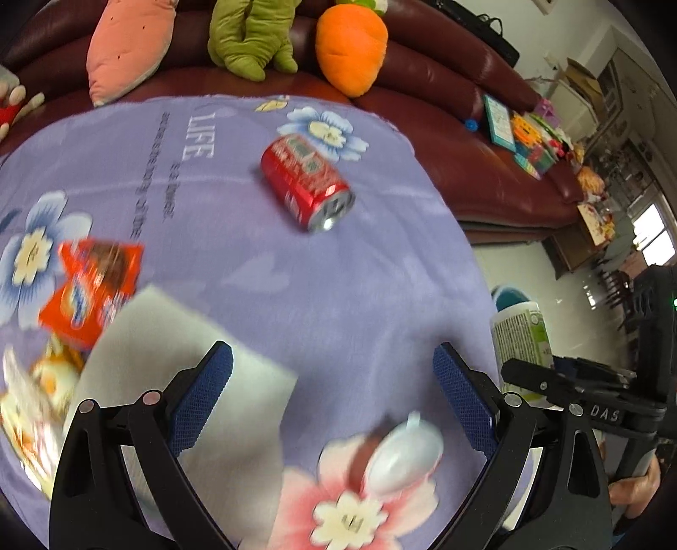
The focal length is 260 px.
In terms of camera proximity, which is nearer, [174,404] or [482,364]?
[174,404]

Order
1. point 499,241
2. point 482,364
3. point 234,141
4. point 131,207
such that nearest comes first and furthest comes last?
point 131,207 < point 482,364 < point 234,141 < point 499,241

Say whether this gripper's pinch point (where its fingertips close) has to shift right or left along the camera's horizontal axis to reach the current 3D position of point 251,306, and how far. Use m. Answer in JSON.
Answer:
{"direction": "left", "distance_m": 0.061}

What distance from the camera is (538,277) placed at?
1313 mm

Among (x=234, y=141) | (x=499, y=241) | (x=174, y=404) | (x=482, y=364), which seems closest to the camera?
(x=174, y=404)

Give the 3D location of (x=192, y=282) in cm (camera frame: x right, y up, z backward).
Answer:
(-11.0, -0.6, -18.6)

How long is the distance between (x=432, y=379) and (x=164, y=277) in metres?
0.248

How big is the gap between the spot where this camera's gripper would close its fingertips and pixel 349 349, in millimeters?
79

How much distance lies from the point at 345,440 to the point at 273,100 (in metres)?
0.454

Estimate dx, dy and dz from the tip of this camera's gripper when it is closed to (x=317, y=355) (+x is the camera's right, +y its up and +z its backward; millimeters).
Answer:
(-10, -27, -63)

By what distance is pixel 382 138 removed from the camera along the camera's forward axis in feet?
1.268

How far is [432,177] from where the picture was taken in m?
0.550

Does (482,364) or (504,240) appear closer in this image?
(482,364)

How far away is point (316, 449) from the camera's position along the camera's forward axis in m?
0.157

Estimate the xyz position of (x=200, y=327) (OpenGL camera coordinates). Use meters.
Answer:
(-0.093, -0.037, -0.167)

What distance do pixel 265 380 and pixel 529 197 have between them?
1.165 m

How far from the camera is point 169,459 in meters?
0.043

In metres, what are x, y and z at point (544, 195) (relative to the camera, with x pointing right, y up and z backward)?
(1.059, 0.394, -0.920)

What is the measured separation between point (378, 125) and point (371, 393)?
424 mm

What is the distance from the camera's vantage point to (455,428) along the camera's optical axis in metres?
0.195

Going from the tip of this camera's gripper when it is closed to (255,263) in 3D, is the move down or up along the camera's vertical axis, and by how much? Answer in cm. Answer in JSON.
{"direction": "up", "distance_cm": 4.5}

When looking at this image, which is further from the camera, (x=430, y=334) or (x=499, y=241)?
(x=499, y=241)

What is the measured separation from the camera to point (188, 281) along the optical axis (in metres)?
0.185

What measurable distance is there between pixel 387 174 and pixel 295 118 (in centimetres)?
16.1

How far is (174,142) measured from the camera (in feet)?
0.804

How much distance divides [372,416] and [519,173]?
120.2cm

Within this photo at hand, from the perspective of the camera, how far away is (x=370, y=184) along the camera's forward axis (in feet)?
1.020
